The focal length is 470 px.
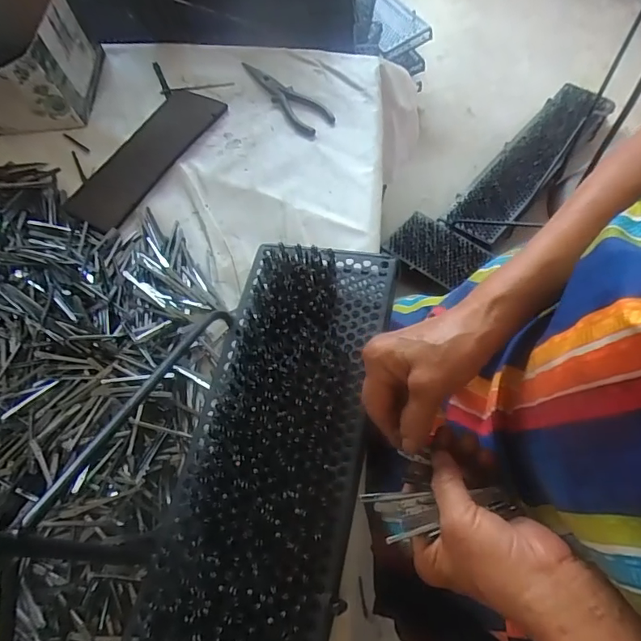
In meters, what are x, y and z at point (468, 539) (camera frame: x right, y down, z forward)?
(0.091, 0.135, 0.292)

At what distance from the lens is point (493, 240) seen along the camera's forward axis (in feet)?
3.666

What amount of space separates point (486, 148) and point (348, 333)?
1.287 metres

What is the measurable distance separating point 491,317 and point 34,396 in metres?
0.440

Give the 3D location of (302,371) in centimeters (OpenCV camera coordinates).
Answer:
(-1.6, 4.5, 42.1)

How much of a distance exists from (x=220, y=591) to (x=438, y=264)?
0.890 m

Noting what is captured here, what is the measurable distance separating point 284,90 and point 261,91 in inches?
1.43

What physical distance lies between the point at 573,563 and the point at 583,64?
5.434 feet

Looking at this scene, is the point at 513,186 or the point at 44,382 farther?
the point at 513,186

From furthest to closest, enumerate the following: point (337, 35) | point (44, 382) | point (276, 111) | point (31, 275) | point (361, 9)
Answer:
point (361, 9)
point (337, 35)
point (276, 111)
point (31, 275)
point (44, 382)

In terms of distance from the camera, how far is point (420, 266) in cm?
110.2

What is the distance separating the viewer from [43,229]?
0.611m

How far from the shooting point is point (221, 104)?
2.275 ft

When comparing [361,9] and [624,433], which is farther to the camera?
[361,9]

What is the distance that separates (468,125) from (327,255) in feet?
4.029

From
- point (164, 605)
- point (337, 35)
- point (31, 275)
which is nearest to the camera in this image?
point (164, 605)

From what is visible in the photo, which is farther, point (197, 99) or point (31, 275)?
point (197, 99)

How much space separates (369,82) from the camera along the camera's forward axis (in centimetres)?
69.3

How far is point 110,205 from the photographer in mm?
634

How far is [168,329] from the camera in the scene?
1.711 ft

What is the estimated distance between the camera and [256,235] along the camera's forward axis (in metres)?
0.586

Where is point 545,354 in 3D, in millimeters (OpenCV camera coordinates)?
(137, 21, 290)

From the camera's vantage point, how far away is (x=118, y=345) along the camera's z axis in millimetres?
493
